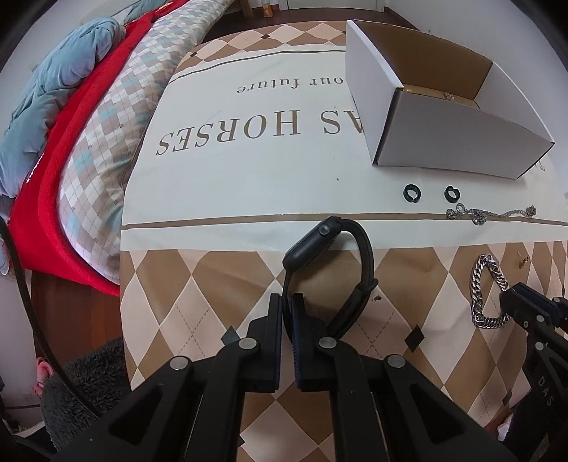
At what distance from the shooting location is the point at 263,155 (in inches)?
6.48

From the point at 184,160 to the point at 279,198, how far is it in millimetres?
98

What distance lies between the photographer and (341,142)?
6.28 inches

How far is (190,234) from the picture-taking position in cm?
15.4

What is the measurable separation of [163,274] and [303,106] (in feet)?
0.600

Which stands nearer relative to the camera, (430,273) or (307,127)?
(430,273)

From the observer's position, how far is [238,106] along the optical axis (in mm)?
189

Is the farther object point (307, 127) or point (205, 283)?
point (307, 127)

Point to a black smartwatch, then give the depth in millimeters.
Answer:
(319, 242), 121 millimeters

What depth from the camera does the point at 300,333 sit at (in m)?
0.082

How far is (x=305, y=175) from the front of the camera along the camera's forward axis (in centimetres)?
15.5

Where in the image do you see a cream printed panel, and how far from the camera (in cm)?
(247, 140), 17.2 cm

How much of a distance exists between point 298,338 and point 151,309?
0.412 ft

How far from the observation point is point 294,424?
0.346 feet

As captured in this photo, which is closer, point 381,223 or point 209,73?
point 381,223

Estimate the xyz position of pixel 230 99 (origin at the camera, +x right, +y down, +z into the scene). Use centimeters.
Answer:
(-5.5, -13.6, 19.4)

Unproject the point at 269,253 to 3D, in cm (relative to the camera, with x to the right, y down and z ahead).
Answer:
(-0.9, 1.5, 14.1)

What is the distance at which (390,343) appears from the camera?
11.3 centimetres

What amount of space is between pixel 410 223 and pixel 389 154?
0.161 feet
